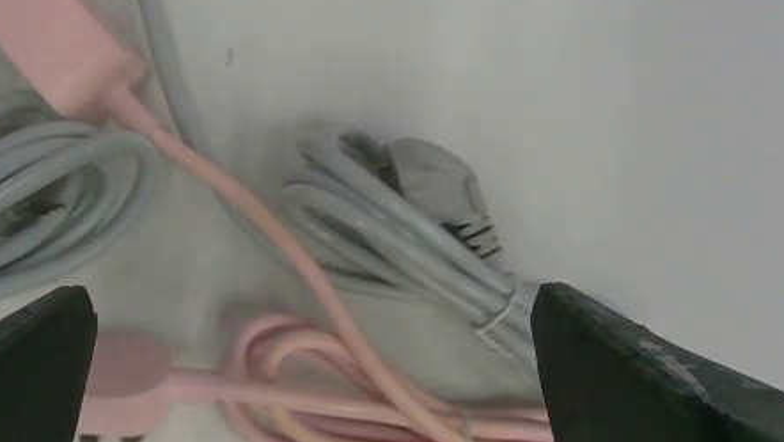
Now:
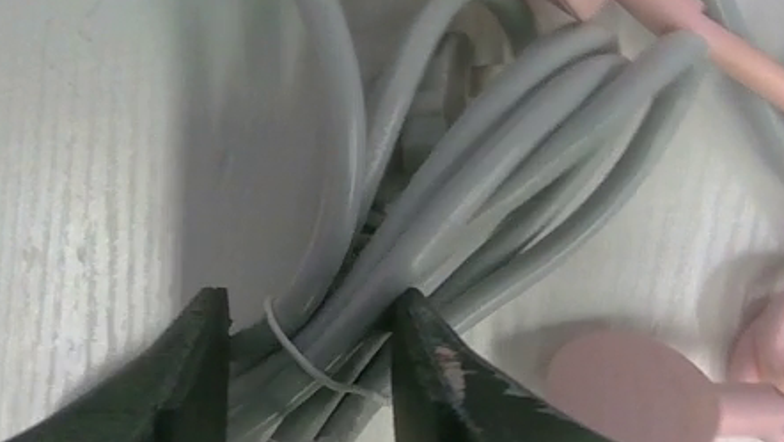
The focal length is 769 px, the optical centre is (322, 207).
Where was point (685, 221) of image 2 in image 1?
[187, 269]
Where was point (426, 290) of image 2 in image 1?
out of view
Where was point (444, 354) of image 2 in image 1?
on the gripper
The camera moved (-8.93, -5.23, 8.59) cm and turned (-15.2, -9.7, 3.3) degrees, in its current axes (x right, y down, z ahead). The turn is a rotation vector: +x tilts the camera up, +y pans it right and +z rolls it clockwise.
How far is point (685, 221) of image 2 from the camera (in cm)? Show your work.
Match in image 1: (187, 269)
Lens distortion: small
Corrected for the turn = (187, 269) rotated by (15.2, 9.7, -3.3) degrees = (316, 67)
Parallax in x = 316 - 685 = -369 px
Pixels from centre = 316 - 322 = -6 px
Depth = (focal length * move right - pixels from centre * move ahead) / parallax = (769 * (-8.93) - (-6) * 8.59) / (-369) = (-6867.17 - (-51.54)) / (-369) = -6815.63 / (-369) = 18.5 cm
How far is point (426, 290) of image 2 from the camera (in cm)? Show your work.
Match in image 1: out of view, so can't triangulate
Estimated depth: about 14.4 cm
